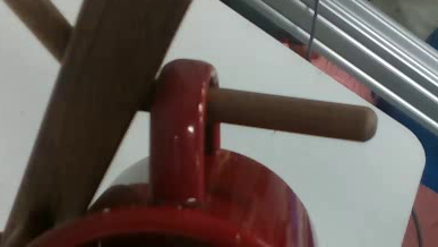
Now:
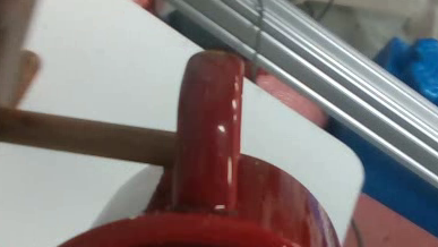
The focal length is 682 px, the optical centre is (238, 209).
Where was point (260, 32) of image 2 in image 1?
[316, 15]
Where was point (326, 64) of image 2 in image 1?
[382, 47]
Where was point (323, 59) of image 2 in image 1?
[379, 42]
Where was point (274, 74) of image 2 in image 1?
[327, 57]
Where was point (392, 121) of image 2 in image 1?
out of view
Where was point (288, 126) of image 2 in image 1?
hidden
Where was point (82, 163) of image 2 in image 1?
hidden
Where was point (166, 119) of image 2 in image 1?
hidden
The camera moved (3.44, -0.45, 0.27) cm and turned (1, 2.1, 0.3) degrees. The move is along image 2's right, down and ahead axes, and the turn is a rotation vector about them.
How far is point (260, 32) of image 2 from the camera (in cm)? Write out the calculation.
In image 1: (316, 15)
Lens distortion: small
With the camera's turn undone = (316, 15) rotated by (-1, -2.1, -0.3) degrees = (289, 28)
Shift in x = 289 - 260 = 29 px
Pixels from centre = 289 - 238 = 51 px
Depth = (focal length * move right - pixels from centre * move ahead) / shift = (682 * 3.44 - 51 * 0.27) / 29 = (2346.08 - 13.77) / 29 = 2332.31 / 29 = 80.4 cm
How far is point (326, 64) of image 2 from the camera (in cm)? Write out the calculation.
In image 1: (382, 47)
Lens distortion: small
With the camera's turn undone = (382, 47) rotated by (-1, -2.1, -0.3) degrees = (355, 60)
Shift in x = 355 - 326 = 29 px
Pixels from centre = 355 - 238 = 117 px
Depth = (focal length * move right - pixels from centre * move ahead) / shift = (682 * 3.44 - 117 * 0.27) / 29 = (2346.08 - 31.59) / 29 = 2314.49 / 29 = 79.8 cm
